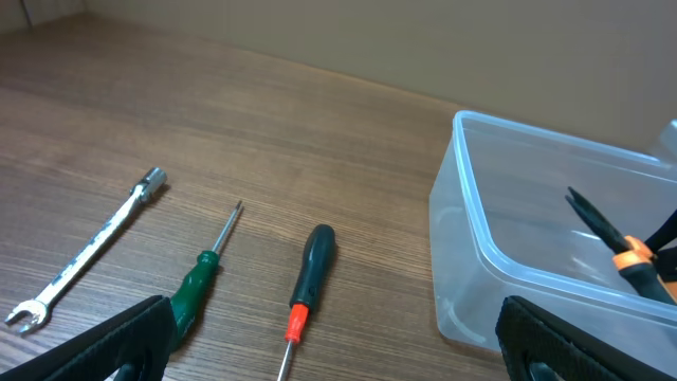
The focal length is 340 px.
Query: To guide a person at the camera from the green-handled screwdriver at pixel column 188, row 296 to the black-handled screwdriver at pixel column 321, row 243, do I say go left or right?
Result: Right.
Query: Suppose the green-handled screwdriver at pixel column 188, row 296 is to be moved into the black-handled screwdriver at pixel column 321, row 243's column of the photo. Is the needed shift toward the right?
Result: Yes.
